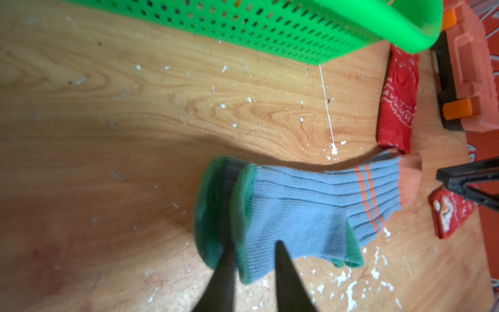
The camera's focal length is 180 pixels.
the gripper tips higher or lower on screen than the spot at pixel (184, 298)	higher
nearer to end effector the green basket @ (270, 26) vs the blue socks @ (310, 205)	blue socks
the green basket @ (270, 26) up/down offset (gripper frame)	10.5 cm up
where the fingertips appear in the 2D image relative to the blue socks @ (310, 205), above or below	below
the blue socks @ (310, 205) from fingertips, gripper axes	5.3 cm right, 2.6 cm down, 5.9 cm forward
